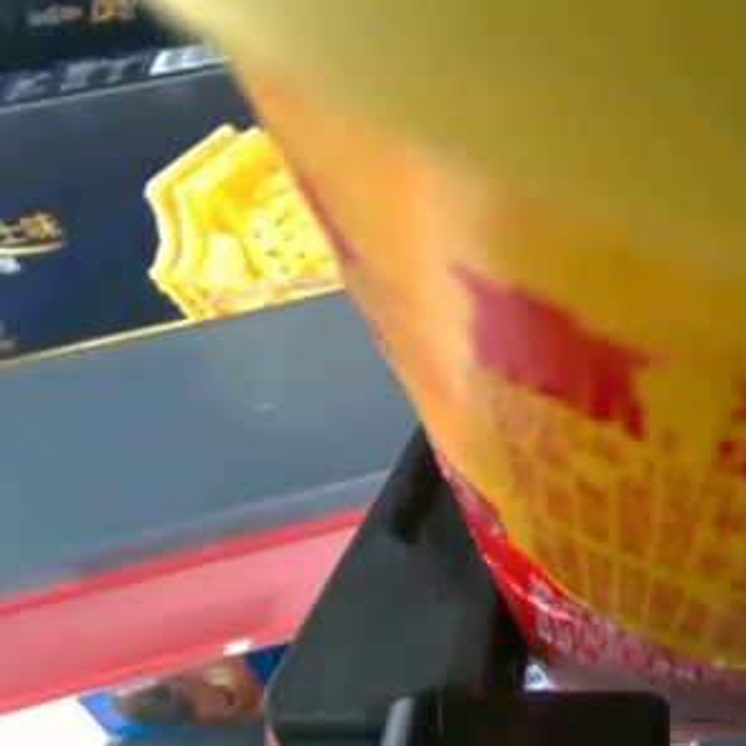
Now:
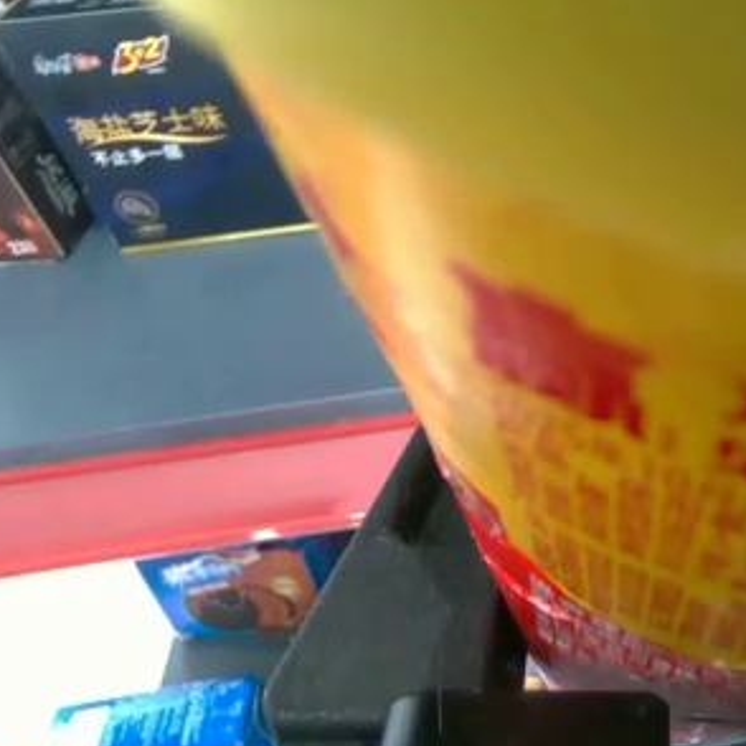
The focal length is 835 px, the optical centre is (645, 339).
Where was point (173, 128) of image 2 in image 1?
[4, 240]
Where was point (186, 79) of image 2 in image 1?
[9, 190]
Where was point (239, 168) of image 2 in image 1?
[88, 274]
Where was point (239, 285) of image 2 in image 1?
[99, 397]
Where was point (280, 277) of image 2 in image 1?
[144, 385]
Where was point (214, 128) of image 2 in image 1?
[50, 236]
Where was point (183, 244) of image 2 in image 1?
[38, 357]
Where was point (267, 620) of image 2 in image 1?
[204, 712]
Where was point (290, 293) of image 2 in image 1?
[154, 401]
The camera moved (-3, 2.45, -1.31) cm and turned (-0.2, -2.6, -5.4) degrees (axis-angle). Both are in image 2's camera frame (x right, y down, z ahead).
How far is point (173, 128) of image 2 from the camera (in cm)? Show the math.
Match in image 1: (4, 240)
Lens distortion: small
Without the rotation = (4, 240) rotated by (0.2, 2.6, 5.4) degrees = (74, 184)
Shift in x = 74 - 173 = -99 px
Pixels from centre = 74 - 645 = -571 px
Depth = (focal length × move right - pixels from centre × move ahead) / shift = (835 × (-3) - (-571) × (-1.31)) / (-99) = (-2505 - 748.01) / (-99) = -3253.01 / (-99) = 32.9 cm
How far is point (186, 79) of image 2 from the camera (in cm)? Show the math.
Match in image 1: (9, 190)
Lens distortion: small
Without the rotation = (9, 190) rotated by (0.2, 2.6, 5.4) degrees = (83, 136)
Shift in x = 83 - 186 = -103 px
Pixels from centre = 83 - 645 = -562 px
Depth = (focal length × move right - pixels from centre × move ahead) / shift = (835 × (-3) - (-562) × (-1.31)) / (-103) = (-2505 - 736.22) / (-103) = -3241.22 / (-103) = 31.5 cm
